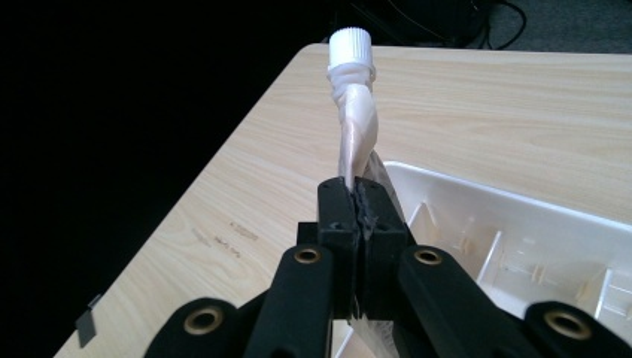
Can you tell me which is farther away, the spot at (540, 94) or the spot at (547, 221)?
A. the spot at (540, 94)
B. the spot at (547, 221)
A
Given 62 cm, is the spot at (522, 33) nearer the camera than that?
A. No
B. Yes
A
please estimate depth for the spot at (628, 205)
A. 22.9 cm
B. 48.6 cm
A
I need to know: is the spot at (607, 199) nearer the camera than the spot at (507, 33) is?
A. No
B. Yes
B
